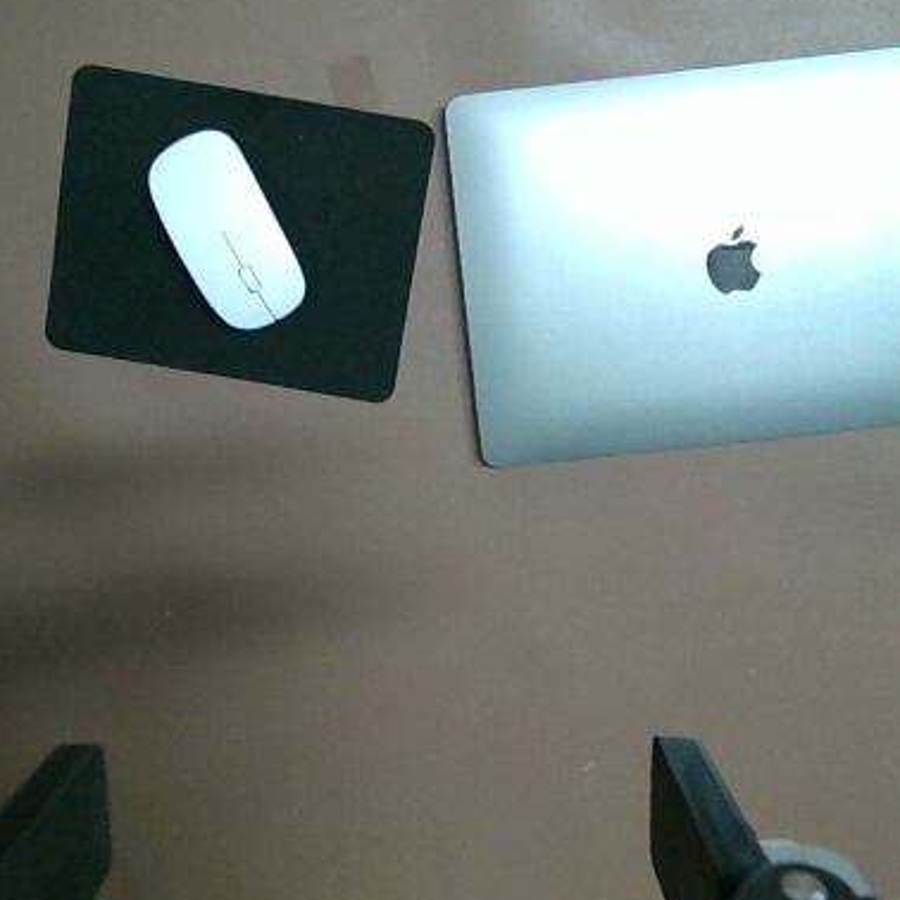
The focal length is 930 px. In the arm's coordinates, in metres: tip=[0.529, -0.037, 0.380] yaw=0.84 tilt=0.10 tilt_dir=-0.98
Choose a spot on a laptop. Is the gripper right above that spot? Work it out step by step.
Laptop: pixel (722, 260)
Going straight down, the gripper lands at: (440, 400)
Offset right in the picture ≈ 0.161 m
Offset up in the picture ≈ 0.078 m
Picture right, in the arm's axes = (cos(yaw), sin(yaw)) = (cos(0.84), sin(0.84)) = (0.667, 0.745)
Picture up, in the arm's axes = (-sin(yaw), cos(yaw)) = (-0.745, 0.667)
Move = offset right × picture right + offset up × picture up = 0.161 × (0.667, 0.745) + 0.078 × (-0.745, 0.667) = (0.049, 0.172) m
Target = tip + move = (0.529, -0.037) + (0.049, 0.172) = (0.578, 0.135) m
Distance to move = √(0.049² + 0.172²) = 0.179 m
Lined up (within 0.02 m)? 0.179 ≥ 0.02, so no
